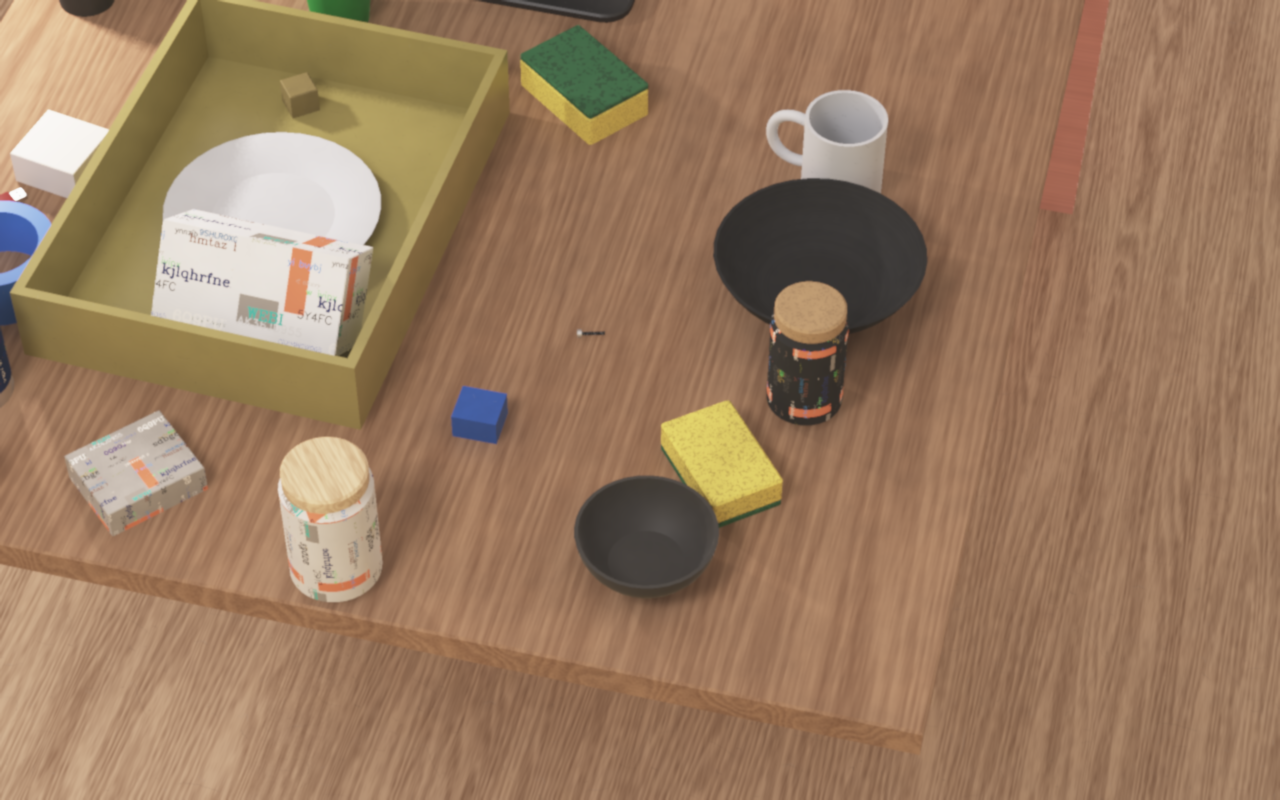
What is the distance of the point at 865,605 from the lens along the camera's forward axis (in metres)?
2.154

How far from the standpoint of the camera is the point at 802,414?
225.9 cm

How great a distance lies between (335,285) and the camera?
2.256 meters

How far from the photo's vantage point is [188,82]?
2.535 meters

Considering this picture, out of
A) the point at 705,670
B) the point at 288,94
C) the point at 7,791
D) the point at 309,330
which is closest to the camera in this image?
the point at 705,670

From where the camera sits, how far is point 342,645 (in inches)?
123.37

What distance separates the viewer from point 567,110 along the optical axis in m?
2.498

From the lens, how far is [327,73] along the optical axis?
8.346ft

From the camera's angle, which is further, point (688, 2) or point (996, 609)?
point (996, 609)

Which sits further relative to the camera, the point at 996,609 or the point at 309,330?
the point at 996,609

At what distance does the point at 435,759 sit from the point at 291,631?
0.803 ft

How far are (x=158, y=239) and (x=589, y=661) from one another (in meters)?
0.590

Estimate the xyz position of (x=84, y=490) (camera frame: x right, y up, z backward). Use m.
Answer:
(-0.444, -0.072, -2.209)

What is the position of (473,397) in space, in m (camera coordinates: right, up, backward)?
(-0.136, 0.002, -2.264)

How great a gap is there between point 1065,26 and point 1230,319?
96.5 cm

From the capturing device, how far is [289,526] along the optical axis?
2097 millimetres

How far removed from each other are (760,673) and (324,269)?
49.3 centimetres

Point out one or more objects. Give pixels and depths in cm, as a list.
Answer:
- bowl [646, 535]: 219.4 cm
- box [136, 473]: 220.3 cm
